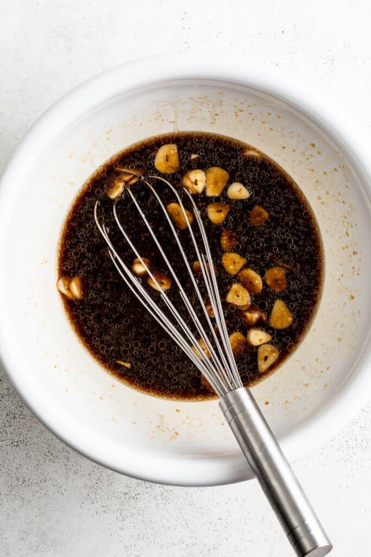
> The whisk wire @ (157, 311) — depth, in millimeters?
The camera sees the whisk wire @ (157, 311) at a depth of 440 millimetres.
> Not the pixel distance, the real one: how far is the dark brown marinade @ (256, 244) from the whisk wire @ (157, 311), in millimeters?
Measured point to point, the dark brown marinade @ (256, 244) and the whisk wire @ (157, 311) are 75 millimetres apart.
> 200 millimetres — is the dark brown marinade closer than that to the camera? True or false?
false
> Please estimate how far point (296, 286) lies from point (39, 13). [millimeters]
A straight line from point (296, 286) to point (39, 13) would be 231 millimetres long.
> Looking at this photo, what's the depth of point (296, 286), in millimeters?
The picture puts point (296, 286) at a depth of 463 millimetres.
